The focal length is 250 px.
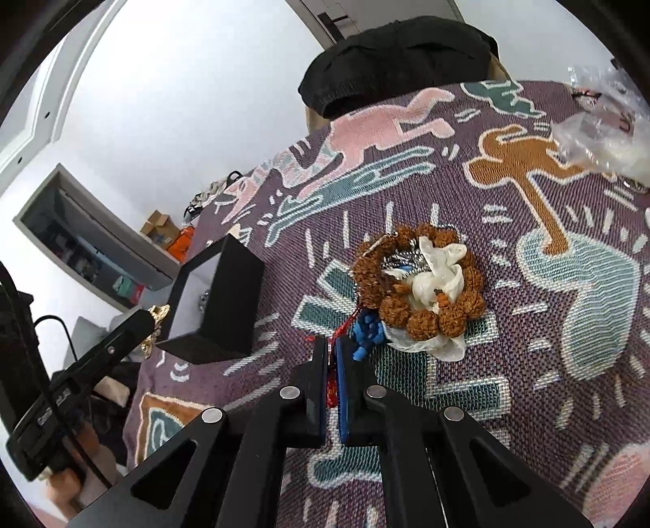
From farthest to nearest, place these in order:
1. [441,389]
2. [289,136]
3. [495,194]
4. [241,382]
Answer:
[289,136] > [241,382] > [495,194] > [441,389]

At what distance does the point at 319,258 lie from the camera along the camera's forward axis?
241 mm

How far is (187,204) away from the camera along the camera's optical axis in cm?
197.4

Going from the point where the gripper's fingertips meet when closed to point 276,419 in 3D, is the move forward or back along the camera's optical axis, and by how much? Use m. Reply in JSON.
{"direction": "back", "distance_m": 0.064}

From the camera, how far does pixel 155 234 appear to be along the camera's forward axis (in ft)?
6.874

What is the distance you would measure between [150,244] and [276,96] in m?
1.974

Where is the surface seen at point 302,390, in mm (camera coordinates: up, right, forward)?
(-38, -9, 80)

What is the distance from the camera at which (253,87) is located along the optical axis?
118.4cm

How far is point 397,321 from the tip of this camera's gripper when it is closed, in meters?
0.040

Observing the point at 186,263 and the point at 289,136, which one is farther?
the point at 289,136

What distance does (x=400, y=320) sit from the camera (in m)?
0.135

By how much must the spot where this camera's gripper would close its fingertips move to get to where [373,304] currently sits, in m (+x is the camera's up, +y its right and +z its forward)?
(0.022, 0.026, 0.018)

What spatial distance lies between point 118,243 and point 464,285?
3032 mm

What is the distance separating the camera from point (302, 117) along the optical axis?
1.381 m

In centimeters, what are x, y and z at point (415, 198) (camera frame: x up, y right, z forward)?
(7.7, 8.2, 21.8)

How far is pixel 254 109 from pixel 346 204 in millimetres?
1557

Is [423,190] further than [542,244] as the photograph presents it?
Yes

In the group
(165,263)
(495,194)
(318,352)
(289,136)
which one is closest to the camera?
(318,352)

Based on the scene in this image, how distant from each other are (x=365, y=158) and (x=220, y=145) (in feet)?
5.559

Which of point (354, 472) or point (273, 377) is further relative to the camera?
point (273, 377)

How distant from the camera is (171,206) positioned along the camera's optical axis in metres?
1.980

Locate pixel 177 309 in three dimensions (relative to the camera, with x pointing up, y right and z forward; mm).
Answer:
(-36, -183, 261)

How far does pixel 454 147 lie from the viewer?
226 millimetres

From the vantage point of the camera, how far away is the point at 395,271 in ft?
0.506

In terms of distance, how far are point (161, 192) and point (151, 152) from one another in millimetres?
438

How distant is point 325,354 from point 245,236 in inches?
11.66

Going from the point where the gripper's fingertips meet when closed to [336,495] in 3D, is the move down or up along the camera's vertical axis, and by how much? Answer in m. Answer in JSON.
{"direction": "down", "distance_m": 0.099}
